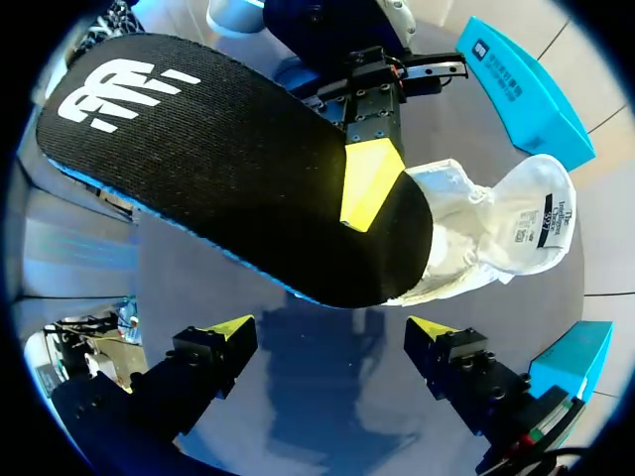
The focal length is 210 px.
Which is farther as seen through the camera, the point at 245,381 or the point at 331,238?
the point at 245,381

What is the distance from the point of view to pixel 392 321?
0.681ft

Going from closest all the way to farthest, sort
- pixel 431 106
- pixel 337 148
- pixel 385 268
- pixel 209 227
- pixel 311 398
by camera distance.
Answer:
pixel 209 227 < pixel 337 148 < pixel 385 268 < pixel 311 398 < pixel 431 106

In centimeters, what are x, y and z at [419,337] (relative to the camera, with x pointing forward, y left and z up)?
(8.7, -4.2, -4.5)

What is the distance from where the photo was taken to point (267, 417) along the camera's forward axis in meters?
0.18

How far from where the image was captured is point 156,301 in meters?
0.20

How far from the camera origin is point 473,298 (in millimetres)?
213

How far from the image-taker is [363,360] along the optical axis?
20.1 centimetres

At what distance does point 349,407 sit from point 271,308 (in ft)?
0.50

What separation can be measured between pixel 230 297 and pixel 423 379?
24.7cm

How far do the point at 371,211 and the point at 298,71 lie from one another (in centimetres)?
11.9

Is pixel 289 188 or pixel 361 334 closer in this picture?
pixel 289 188

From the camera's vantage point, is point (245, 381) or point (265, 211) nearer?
point (265, 211)

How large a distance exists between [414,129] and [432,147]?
35mm

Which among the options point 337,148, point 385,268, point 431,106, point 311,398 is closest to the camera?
point 337,148

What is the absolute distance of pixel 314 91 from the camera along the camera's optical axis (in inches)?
4.48

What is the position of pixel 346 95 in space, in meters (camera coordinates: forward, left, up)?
(0.100, -0.009, 0.087)

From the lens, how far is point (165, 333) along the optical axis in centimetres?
19.4

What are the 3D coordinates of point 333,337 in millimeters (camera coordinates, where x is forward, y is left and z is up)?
(204, -3, -98)

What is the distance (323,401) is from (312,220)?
0.22 meters

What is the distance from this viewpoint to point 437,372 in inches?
2.52

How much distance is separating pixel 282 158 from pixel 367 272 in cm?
6.1

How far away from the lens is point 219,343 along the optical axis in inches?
2.58
